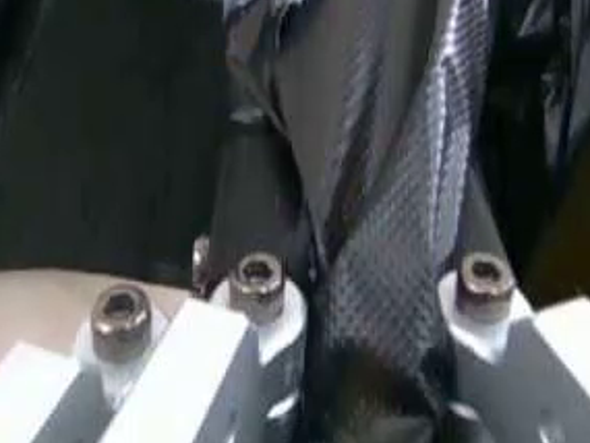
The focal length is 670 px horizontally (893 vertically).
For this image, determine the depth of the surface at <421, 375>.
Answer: approximately 0.092 m
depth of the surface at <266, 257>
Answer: approximately 0.097 m
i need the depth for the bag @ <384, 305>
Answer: approximately 0.095 m
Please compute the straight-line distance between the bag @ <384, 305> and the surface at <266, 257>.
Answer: approximately 0.017 m
